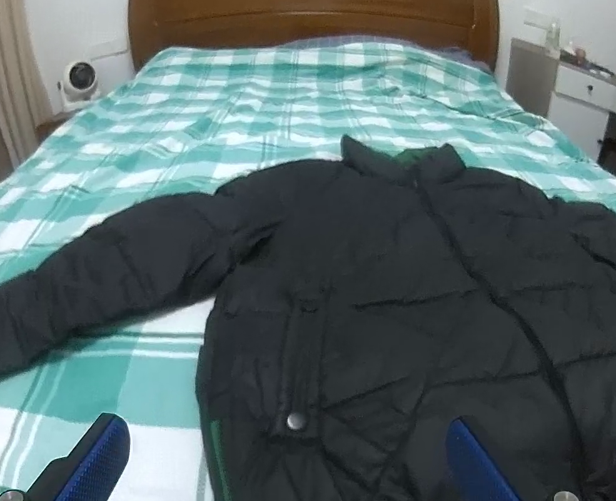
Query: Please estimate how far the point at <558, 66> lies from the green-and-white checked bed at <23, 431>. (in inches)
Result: 81.4
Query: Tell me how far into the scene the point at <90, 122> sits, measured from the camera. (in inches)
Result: 41.5
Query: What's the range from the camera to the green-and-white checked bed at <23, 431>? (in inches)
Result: 8.9
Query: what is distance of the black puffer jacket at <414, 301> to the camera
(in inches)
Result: 12.6
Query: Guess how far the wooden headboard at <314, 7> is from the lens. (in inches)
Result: 62.0
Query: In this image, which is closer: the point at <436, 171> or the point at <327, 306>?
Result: point at <327, 306>
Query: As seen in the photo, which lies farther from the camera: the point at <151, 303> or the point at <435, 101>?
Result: point at <435, 101>
